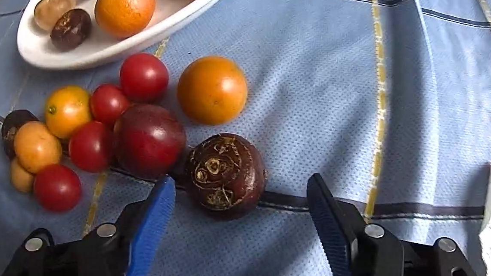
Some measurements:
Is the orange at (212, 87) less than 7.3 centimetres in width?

yes

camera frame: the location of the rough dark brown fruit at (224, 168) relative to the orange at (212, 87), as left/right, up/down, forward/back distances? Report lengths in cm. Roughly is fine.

1 to the right, 4 down, 1 back

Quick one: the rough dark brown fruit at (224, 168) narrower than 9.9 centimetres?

yes

